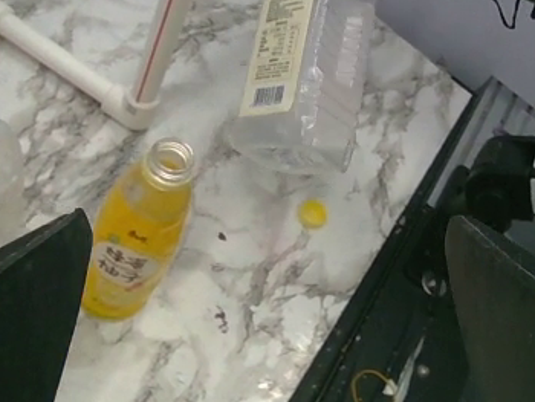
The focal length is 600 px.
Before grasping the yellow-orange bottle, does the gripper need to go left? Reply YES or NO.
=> YES
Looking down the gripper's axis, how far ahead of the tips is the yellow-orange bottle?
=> Approximately 12.8 cm
